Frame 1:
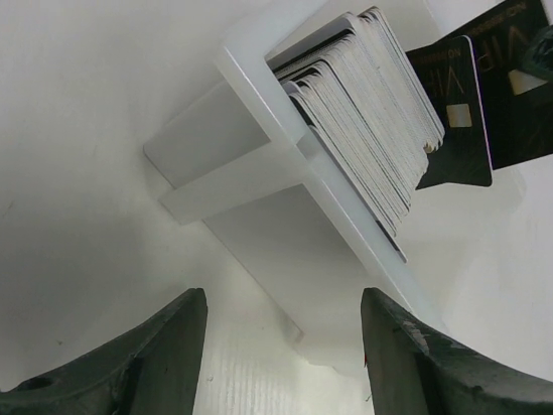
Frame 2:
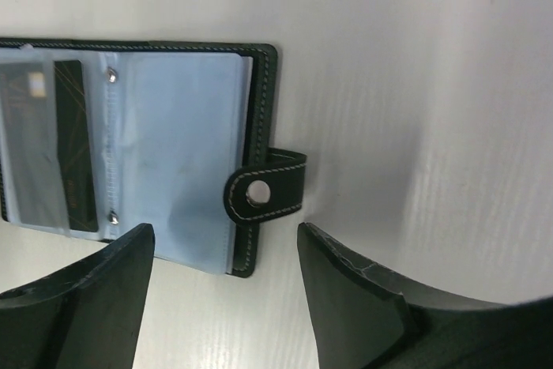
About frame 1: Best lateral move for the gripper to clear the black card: left.
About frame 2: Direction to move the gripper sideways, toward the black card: left.
